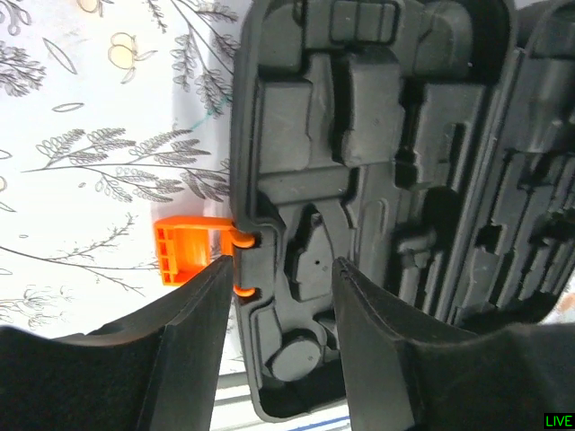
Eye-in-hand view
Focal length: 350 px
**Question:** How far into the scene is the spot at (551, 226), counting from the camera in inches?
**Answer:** 11.7

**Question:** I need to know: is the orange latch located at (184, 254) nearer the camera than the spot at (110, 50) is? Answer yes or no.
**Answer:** No

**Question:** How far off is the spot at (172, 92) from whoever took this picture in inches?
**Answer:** 6.0

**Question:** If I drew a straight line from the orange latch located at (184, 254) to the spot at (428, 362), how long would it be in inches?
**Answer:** 6.0

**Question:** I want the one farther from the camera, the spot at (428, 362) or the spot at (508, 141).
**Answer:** spot at (508, 141)

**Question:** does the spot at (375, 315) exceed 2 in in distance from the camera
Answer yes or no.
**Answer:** Yes

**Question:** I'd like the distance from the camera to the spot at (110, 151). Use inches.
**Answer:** 6.0

